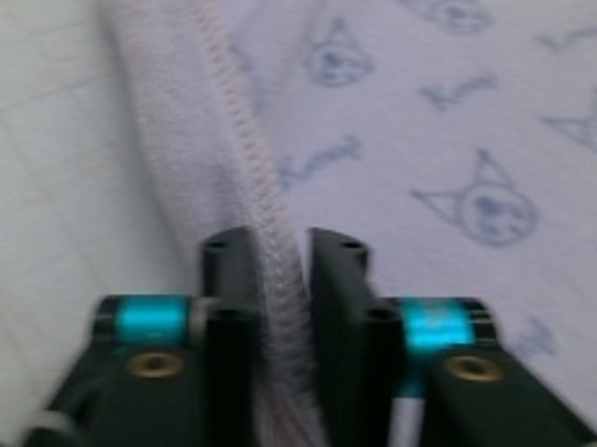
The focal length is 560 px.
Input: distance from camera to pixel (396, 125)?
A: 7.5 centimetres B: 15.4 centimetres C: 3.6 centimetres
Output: B
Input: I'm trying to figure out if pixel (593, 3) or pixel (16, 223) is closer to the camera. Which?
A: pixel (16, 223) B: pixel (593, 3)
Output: A
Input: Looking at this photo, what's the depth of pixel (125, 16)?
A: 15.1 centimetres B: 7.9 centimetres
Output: A
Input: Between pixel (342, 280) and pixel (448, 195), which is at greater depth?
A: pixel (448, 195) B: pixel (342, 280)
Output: A
